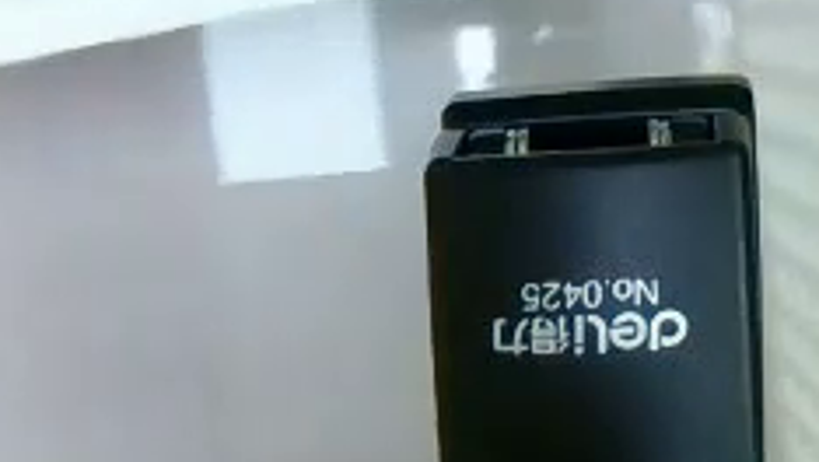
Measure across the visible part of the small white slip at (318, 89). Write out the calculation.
Physical size ≈ 3.6 cm
Edges: (211, 102), (378, 83)
Size in the image = sqrt((378 - 211)^2 + (102 - 83)^2) = 168 px
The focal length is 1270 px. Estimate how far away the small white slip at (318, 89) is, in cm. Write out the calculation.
Distance from the camera = focal length * physical size / size in the image = 1270 * 3.6 / 168 = 27.2 cm
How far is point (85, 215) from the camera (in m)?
0.266
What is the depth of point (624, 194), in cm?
10.1
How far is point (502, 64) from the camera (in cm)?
26.1
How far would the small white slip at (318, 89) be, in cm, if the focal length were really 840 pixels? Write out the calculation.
Distance from the camera = focal length * physical size / size in the image = 840 * 3.6 / 168 = 18.0 cm
